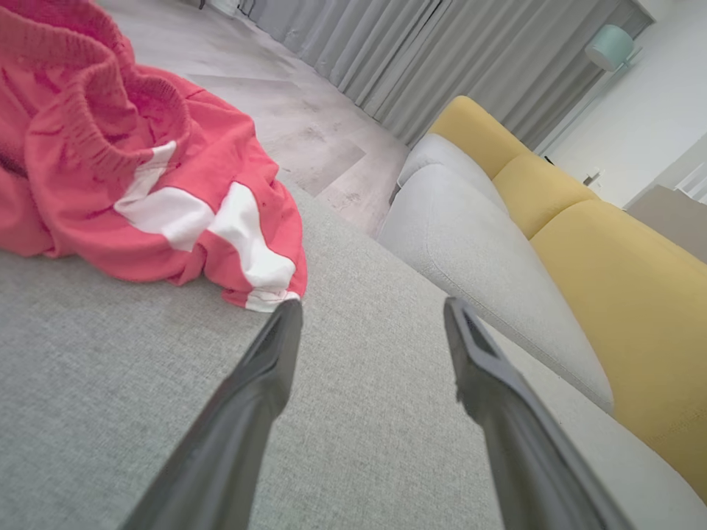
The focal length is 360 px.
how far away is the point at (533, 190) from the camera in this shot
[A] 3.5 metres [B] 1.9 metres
B
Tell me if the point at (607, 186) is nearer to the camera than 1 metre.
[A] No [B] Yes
A
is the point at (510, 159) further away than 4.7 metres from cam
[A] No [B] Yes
A
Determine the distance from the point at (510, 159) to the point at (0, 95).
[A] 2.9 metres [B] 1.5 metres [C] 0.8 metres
A
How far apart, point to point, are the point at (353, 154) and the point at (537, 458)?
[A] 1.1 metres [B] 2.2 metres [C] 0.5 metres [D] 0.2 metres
B
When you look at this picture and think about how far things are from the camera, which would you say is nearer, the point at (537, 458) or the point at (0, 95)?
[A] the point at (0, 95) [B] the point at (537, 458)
B
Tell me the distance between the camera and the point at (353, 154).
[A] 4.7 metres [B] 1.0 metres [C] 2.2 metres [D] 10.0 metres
C
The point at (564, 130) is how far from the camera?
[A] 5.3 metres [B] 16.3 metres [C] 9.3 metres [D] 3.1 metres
D
